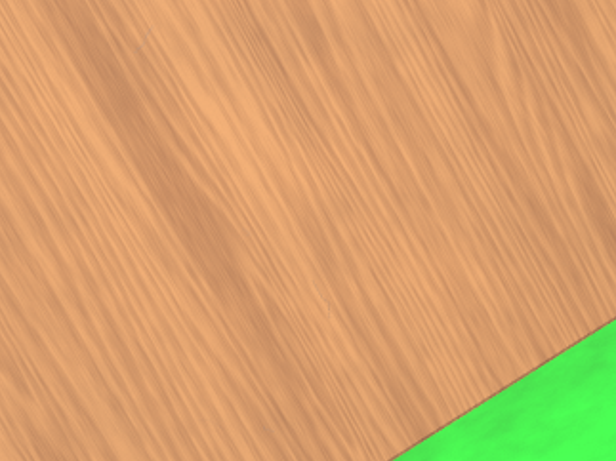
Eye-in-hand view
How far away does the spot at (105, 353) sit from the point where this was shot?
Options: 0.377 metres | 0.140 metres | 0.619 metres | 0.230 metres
0.377 metres
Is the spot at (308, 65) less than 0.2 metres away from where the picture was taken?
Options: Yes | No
No
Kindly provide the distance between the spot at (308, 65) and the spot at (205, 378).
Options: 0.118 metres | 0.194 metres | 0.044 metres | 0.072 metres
0.118 metres
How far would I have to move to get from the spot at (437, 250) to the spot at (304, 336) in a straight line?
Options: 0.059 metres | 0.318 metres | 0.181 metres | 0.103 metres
0.059 metres
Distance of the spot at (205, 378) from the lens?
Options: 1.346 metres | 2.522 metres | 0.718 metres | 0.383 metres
0.383 metres
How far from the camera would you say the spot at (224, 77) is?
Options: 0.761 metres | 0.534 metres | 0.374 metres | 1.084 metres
0.374 metres
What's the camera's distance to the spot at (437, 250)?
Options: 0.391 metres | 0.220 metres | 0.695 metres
0.391 metres
